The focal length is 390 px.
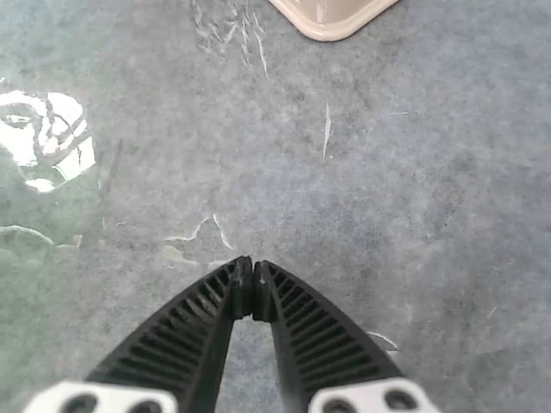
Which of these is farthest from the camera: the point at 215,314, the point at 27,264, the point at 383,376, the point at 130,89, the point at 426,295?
the point at 130,89

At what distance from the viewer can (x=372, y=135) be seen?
0.171 metres

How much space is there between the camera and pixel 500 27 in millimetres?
181

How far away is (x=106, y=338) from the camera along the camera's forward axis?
15.7 centimetres

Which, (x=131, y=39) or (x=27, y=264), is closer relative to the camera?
(x=27, y=264)

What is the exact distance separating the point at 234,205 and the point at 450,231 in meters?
0.088

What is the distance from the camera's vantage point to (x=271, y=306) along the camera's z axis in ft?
0.358

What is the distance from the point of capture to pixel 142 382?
78 millimetres

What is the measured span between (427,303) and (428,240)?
0.024m

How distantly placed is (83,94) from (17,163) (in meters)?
0.046

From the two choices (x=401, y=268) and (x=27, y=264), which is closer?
(x=401, y=268)

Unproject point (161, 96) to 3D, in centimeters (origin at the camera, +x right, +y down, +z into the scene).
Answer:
(-5.3, -5.1, 19.1)

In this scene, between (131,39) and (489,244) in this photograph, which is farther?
(131,39)

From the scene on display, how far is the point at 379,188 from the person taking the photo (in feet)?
0.533

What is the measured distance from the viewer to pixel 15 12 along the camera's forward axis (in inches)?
8.77

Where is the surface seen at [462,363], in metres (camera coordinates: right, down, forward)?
(0.067, 0.057, 0.138)

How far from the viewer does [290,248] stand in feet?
0.522

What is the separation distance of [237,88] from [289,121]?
0.105ft

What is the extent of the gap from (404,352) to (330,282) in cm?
3.5

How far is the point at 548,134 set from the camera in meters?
0.161

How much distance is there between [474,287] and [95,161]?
0.171m

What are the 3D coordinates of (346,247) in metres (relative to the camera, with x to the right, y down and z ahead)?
(0.030, 0.018, 0.156)

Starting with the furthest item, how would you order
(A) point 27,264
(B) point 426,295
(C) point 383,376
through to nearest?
(A) point 27,264, (B) point 426,295, (C) point 383,376
